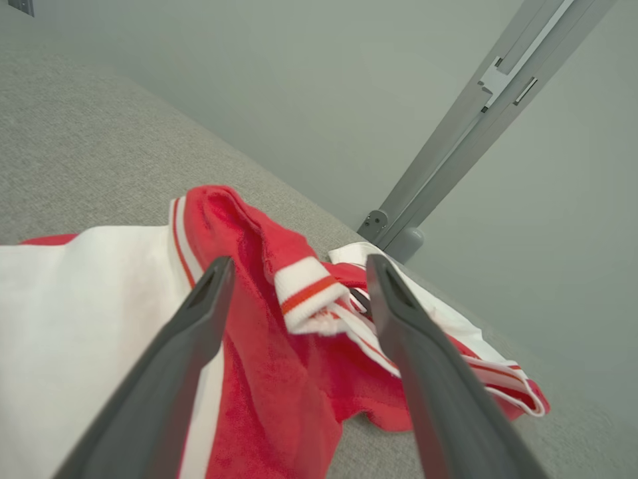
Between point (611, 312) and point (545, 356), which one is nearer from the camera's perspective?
point (611, 312)

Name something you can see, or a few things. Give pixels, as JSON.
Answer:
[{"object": "striped cuff", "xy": [306, 292]}]

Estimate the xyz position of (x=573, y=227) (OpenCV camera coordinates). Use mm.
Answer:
(344, -16, 471)

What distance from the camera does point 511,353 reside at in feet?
0.98

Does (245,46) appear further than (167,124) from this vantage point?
Yes

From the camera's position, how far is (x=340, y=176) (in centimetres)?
57.8

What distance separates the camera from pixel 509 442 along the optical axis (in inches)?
2.30

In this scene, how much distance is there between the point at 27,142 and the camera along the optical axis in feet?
0.67

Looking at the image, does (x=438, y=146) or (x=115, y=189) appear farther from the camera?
(x=438, y=146)

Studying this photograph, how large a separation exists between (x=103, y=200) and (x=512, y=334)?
63.9 centimetres

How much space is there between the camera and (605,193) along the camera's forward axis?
0.44 meters

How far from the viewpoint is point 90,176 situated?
20.8 centimetres

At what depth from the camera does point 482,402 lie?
65 mm

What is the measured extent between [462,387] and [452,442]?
0.01 m

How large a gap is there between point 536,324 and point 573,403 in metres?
0.32

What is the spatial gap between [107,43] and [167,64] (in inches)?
6.76

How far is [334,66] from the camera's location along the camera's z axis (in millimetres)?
490

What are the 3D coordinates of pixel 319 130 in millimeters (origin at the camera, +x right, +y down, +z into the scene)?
(1, -182, 551)
